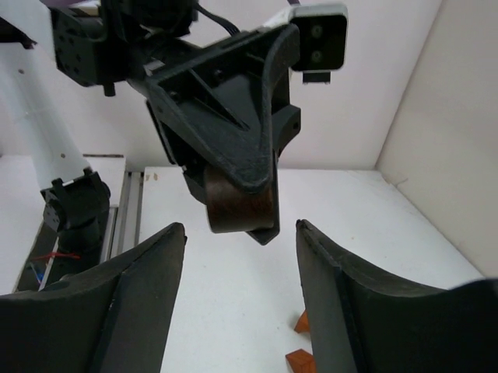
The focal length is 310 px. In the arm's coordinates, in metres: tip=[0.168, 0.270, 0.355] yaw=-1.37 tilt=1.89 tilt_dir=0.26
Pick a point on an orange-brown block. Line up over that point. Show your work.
Orange-brown block: pixel (301, 361)
Going straight down, the gripper lands at: (239, 228)
Gap right in the image ≈ 0.130 m
Gap up in the image ≈ 0.112 m, ignoring height (the point only appears below the landing spot because of the viewpoint)
Image right, in the arm's axes = (cos(yaw), sin(yaw)) = (cos(-1.37), sin(-1.37)) = (0.199, -0.980)
Image up, in the arm's axes = (-sin(yaw), cos(yaw)) = (0.980, 0.199)
Move = gap right × image right + gap up × image up = 0.130 × (0.199, -0.980) + 0.112 × (0.980, 0.199) = (0.136, -0.105) m
Goal = tip + move = (0.168, 0.270) + (0.136, -0.105) = (0.304, 0.165) m
Length of the move = √(0.136² + (-0.105)²) = 0.172 m
Already lined up (within 0.02 m)? 0.172 ≥ 0.02, so no
